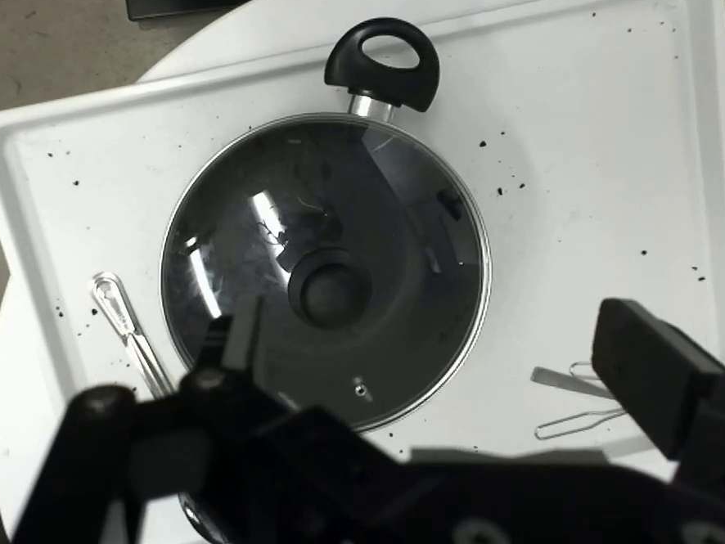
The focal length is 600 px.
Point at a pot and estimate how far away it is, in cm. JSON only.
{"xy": [326, 222], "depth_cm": 47.4}
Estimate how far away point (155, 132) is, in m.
0.545
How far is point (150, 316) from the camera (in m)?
0.570
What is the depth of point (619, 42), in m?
0.543
